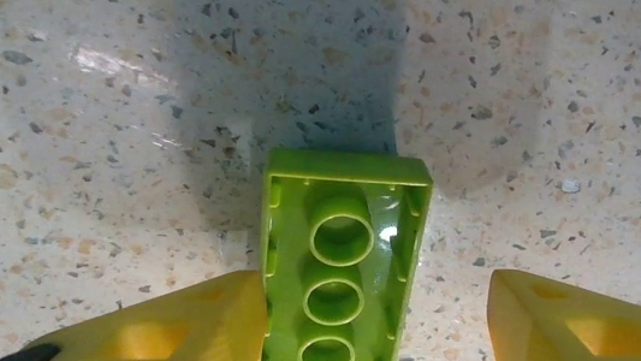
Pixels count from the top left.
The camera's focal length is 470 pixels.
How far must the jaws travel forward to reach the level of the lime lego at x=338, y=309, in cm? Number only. 0.5
